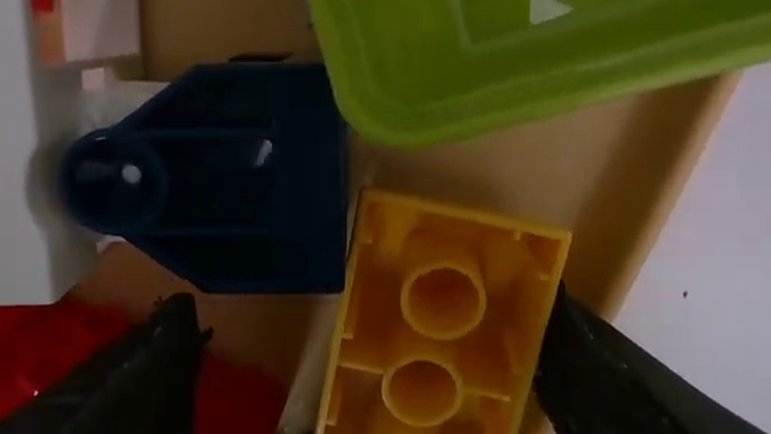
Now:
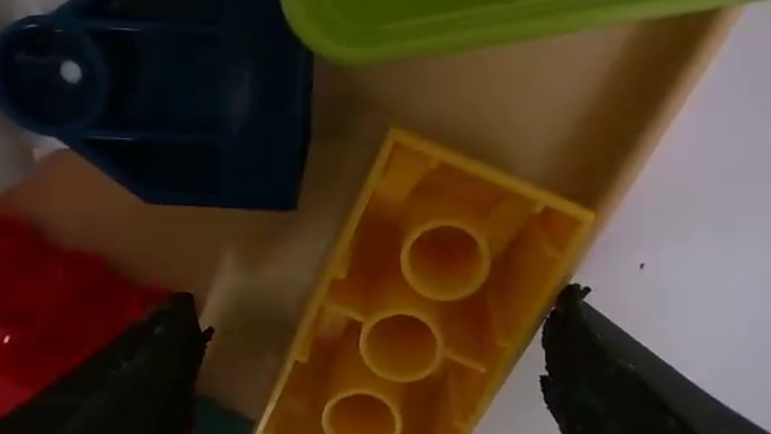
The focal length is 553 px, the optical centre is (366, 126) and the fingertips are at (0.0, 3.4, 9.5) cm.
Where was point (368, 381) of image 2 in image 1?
[400, 431]
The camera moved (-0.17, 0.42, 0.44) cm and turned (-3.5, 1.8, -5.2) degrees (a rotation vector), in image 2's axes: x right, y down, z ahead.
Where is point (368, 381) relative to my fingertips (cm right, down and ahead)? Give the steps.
In image 1: (400, 431)
Lens distortion: small, but the shift is too small to rely on once the turn is undone
Estimated depth ≈ 8.6 cm
Right of the camera = (x - centre x) × depth / focal length = (368 - 366) × 8.6 / 553 = 0.0 cm
Down from the camera = (y - centre y) × depth / focal length = (381 - 126) × 8.6 / 553 = 4.0 cm
From the fingertips = (right, down, depth) - fingertips = (0.0, 4.0, 8.6) - (0.0, 3.4, 9.5) = (0.0, 0.6, -0.9) cm
Between the fingers? yes
